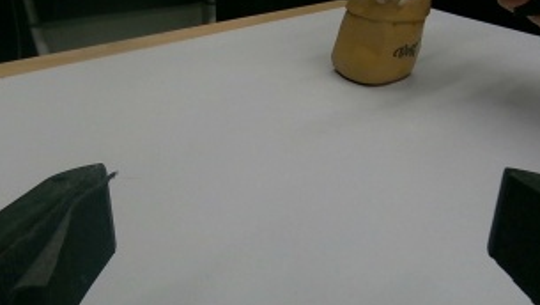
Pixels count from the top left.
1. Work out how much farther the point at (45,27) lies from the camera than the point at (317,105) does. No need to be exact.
roughly 113 centimeters
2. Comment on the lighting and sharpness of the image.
The lighting is rather dim and the image is slightly soft and grainy.
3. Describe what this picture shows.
A yellowish-brown container with dark writing on it stands near the far edge of a white surface, with two dark gripper fingers at the lower left and right.
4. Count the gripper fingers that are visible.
Two gripper fingers.
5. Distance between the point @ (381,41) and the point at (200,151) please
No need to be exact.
roughly 19 centimeters
